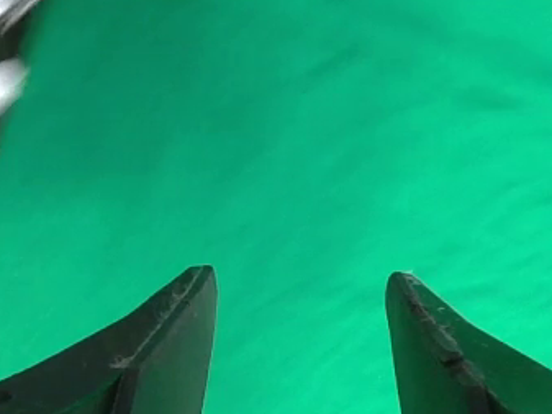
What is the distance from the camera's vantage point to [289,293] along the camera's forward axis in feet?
0.710

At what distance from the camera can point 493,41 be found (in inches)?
8.04

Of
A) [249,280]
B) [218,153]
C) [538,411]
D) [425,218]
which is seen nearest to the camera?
[538,411]

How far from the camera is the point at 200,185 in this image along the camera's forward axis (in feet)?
0.609

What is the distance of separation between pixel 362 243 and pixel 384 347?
5.2 cm

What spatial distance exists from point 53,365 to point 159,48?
0.319ft

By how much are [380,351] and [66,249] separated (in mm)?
129

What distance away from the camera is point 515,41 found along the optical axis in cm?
20.8

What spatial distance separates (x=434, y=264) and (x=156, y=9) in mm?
140

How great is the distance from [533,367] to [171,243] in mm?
122

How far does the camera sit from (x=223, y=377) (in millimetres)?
220

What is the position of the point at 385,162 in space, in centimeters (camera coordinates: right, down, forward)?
(3.6, -1.5, 20.9)

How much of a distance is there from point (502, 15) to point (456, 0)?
0.066 feet

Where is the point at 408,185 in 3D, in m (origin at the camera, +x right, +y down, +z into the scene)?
(0.046, -0.007, 0.218)

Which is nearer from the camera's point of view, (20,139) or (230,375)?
(20,139)

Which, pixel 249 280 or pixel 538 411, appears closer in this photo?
pixel 538 411

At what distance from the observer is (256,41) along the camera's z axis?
0.569ft

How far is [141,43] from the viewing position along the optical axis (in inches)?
6.36

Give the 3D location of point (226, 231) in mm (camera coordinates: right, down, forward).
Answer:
(-15, 7, 196)

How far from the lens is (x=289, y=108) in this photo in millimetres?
186

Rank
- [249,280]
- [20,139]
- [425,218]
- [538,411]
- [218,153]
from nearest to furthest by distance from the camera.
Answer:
[538,411] < [20,139] < [218,153] < [249,280] < [425,218]

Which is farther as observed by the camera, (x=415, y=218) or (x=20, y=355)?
(x=415, y=218)

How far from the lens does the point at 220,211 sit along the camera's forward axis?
19.2 centimetres
